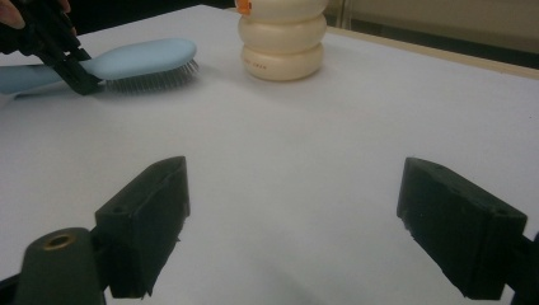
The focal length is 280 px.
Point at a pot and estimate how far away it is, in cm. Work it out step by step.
Position in the image: (282, 38)
Edge pixels: (243, 40), (320, 40)
Apparent span = 320 − 243 = 77 px
Physical span ≈ 8.8 cm
Distance from the camera = focal length × physical span ÷ apparent span = 280 × 8.8 ÷ 77 = 32.0 cm
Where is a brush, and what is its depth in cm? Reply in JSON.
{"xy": [146, 56], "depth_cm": 30.5}
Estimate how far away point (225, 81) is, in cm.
33.6
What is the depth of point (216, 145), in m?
0.245
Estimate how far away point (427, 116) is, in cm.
27.2
